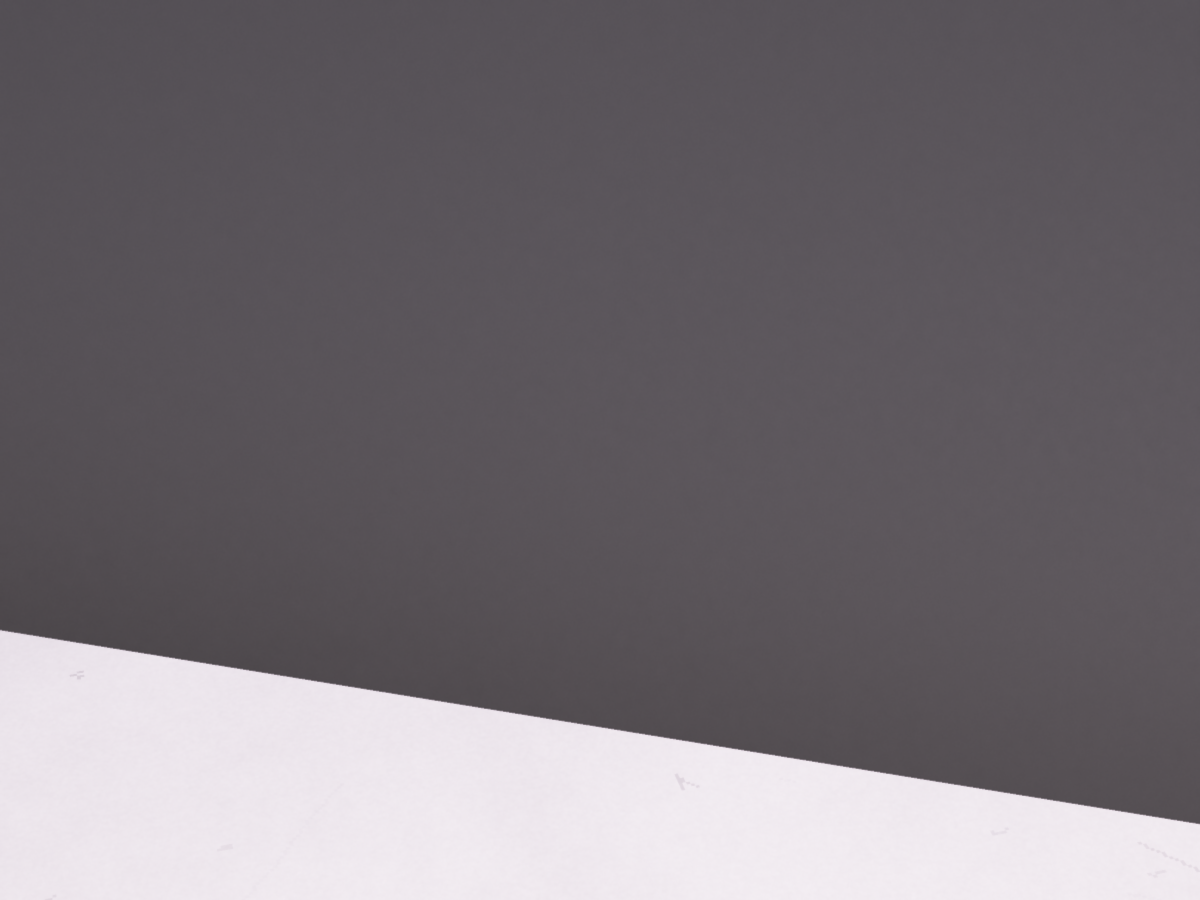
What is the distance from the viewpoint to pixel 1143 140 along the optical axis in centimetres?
21.0

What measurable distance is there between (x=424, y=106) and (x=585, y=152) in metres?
0.019

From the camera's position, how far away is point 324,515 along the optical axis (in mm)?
262

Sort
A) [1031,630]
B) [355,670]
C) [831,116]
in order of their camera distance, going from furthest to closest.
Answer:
[355,670] → [1031,630] → [831,116]

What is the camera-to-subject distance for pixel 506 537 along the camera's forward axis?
256mm

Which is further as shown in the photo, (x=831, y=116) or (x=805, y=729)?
(x=805, y=729)

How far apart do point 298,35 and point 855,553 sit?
0.284ft

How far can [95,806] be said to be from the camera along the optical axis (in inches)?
10.06

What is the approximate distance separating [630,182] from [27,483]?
9.6cm

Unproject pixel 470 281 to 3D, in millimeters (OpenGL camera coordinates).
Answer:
(-15, 19, -239)

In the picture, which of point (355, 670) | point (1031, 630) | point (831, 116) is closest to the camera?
point (831, 116)

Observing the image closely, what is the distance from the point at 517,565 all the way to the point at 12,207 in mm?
75

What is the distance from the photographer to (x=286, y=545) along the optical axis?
26.6cm

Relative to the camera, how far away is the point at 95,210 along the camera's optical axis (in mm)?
248

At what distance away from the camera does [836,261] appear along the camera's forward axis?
0.740ft

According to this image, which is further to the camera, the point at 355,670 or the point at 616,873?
the point at 355,670

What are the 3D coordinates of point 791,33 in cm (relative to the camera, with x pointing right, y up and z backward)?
(2.0, 4.3, -21.4)

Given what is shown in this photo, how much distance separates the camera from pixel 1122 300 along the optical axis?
219 mm

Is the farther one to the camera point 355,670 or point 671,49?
point 355,670

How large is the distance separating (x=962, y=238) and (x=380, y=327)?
6.9 cm

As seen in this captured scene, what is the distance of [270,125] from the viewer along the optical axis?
236mm

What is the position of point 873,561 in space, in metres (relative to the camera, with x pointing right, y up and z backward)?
(0.032, -0.013, -0.244)

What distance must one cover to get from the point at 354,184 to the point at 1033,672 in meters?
0.097
